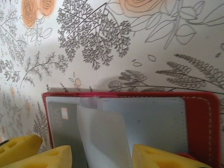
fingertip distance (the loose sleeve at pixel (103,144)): 6 millimeters
